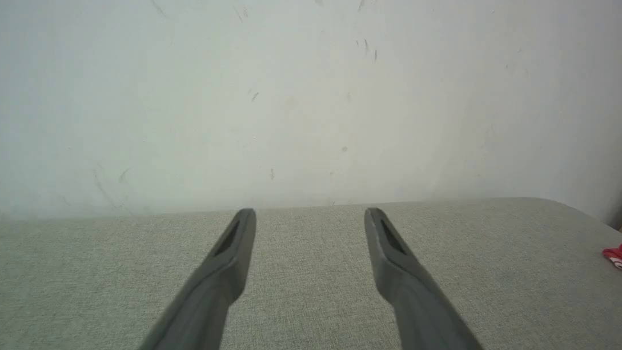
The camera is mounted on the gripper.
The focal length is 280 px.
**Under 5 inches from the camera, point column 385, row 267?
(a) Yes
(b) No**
a

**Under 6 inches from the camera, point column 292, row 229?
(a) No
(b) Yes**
a

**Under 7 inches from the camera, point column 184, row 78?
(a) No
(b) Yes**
a

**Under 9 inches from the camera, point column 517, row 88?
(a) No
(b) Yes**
a

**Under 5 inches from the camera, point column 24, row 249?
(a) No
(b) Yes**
a

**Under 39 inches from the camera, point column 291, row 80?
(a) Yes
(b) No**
a

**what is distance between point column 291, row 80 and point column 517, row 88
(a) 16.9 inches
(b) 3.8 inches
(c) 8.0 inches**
a

